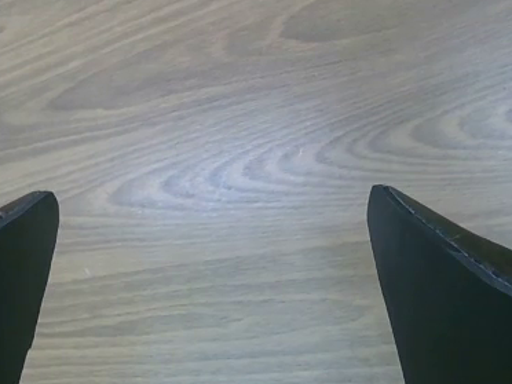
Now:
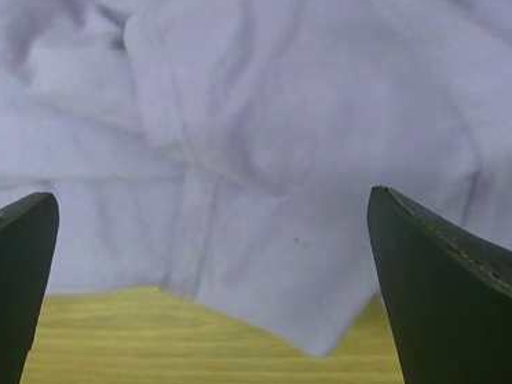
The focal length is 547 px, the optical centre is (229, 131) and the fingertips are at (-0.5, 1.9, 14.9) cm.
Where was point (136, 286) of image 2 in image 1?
[165, 286]
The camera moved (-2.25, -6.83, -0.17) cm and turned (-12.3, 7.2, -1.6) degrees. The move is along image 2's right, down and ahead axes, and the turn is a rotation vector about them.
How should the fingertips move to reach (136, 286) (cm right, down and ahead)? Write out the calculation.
Match in image 1: (165, 286)
Lens distortion: small
With the camera's turn undone = (165, 286) rotated by (12.3, -7.2, 1.6) degrees = (95, 164)
Disparity in y = 164 - 286 = -122 px
Pixels from centre = 164 - 131 = 33 px
Depth = (focal length * move down - pixels from centre * move ahead) / disparity = (547 * (-6.83) - 33 * (-0.17)) / (-122) = (-3736.01 - (-5.61)) / (-122) = -3730.4 / (-122) = 30.6 cm
Right of the camera = (x - centre x) * depth / focal length = (136 - 229) * 30.6 / 547 = -5.2 cm
Down from the camera = (y - centre y) * depth / focal length = (286 - 131) * 30.6 / 547 = 8.7 cm
Offset = (right, down, depth) - fingertips = (-5.2, 8.7, 30.6) - (-0.5, 1.9, 14.9) = (-4.7, 6.8, 15.7) cm
Between the fingers? no
